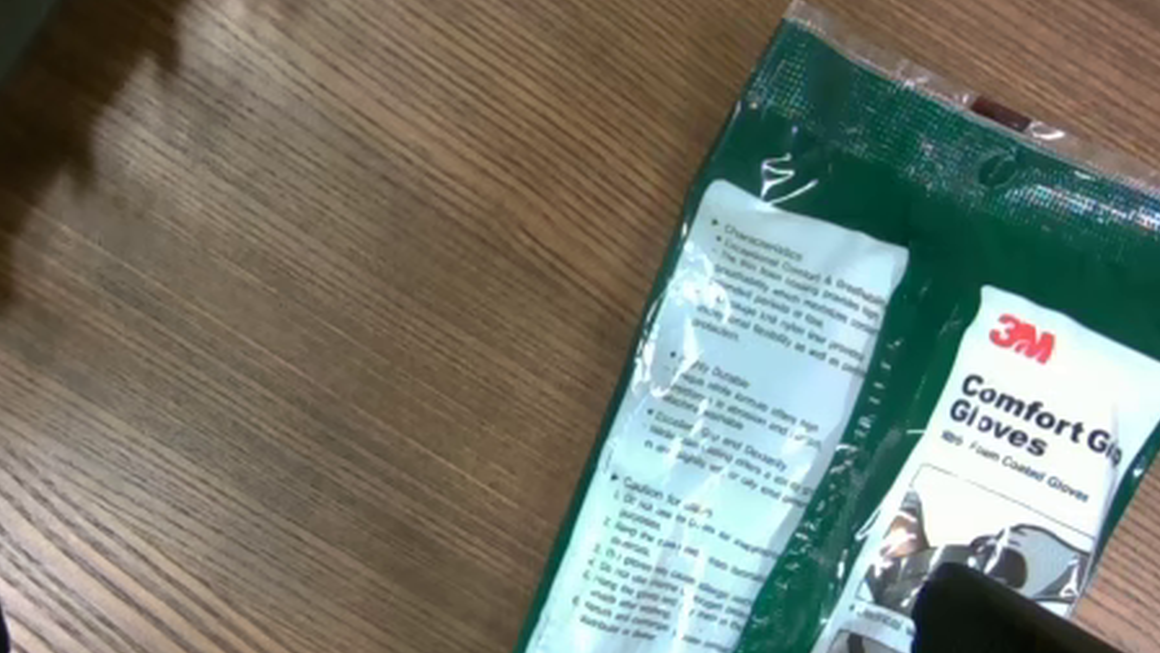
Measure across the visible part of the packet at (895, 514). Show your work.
Actual size ~ 12.7 cm
Edge pixels: (620, 386), (1076, 598)
Apparent size = sqrt((1076 - 620)**2 + (598 - 386)**2) = 503 px
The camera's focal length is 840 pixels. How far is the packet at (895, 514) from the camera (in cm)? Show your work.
Distance = focal length * actual size / apparent size = 840 * 12.7 / 503 = 21.2 cm
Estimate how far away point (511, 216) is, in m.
0.219
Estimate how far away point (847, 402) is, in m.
0.206
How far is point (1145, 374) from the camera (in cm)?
21.0
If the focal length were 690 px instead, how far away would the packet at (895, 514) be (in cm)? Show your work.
Distance = focal length * actual size / apparent size = 690 * 12.7 / 503 = 17.4 cm
